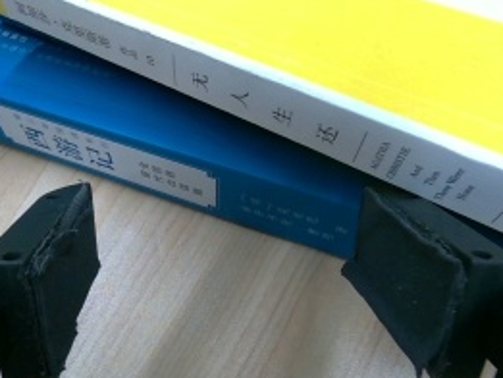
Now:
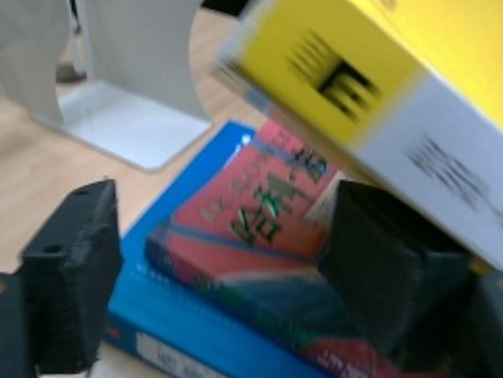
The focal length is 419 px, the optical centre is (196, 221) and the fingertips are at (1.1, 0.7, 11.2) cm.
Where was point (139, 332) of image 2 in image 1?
out of view
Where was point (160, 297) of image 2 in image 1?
[10, 58]
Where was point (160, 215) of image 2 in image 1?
out of view
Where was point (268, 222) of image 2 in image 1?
out of view
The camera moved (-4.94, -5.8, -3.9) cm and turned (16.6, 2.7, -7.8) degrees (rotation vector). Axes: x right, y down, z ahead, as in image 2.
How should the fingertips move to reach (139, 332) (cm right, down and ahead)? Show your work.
In image 1: out of view, so can't triangulate
Depth ≈ 18.7 cm
Right of the camera = (x - centre x) * depth / focal length = (139 - 196) * 18.7 / 419 = -2.5 cm
Down from the camera = (y - centre y) * depth / focal length = (332 - 221) * 18.7 / 419 = 5.0 cm
From the fingertips = (right, down, depth) - fingertips = (-2.5, 5.0, 18.7) - (1.1, 0.7, 11.2) = (-3.6, 4.3, 7.5) cm
Between the fingers? no
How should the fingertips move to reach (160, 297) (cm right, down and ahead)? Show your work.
In image 1: (10, 58)
Lens distortion: small
Corrected for the turn = (10, 58) rotated by (-16.6, -2.7, 7.8) degrees = (15, 162)
Parallax in x = 15 - 160 = -145 px
Pixels from centre = 15 - 196 = -181 px
Depth = (focal length * move right - pixels from centre * move ahead) / parallax = (419 * (-4.94) - (-181) * (-3.9)) / (-145) = (-2069.86 - 705.9) / (-145) = -2775.76 / (-145) = 19.1 cm
Right of the camera = (x - centre x) * depth / focal length = (160 - 196) * 19.1 / 419 = -1.6 cm
Down from the camera = (y - centre y) * depth / focal length = (297 - 221) * 19.1 / 419 = 3.5 cm
From the fingertips = (right, down, depth) - fingertips = (-1.6, 3.5, 19.1) - (1.1, 0.7, 11.2) = (-2.7, 2.8, 7.9) cm
Between the fingers? no
